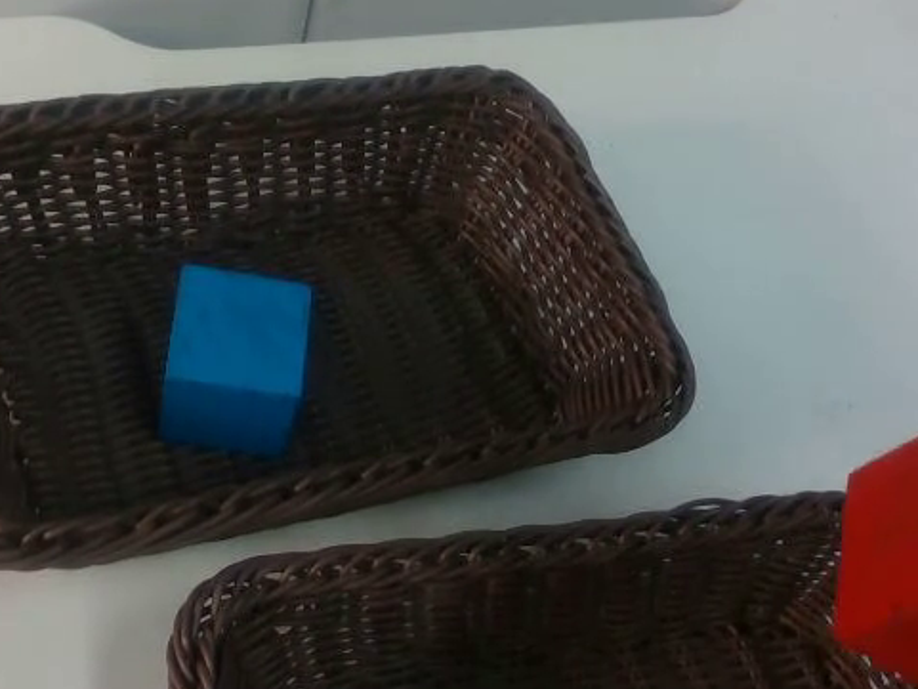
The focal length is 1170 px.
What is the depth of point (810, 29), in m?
0.706
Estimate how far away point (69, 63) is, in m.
0.568
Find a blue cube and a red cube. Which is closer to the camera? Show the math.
Blue cube: at (235, 357), depth ≈ 41.9 cm
Red cube: at (901, 539), depth ≈ 27.8 cm
Depths: 27.8 < 41.9
Closer to the camera: red cube
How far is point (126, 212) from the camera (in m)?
0.490
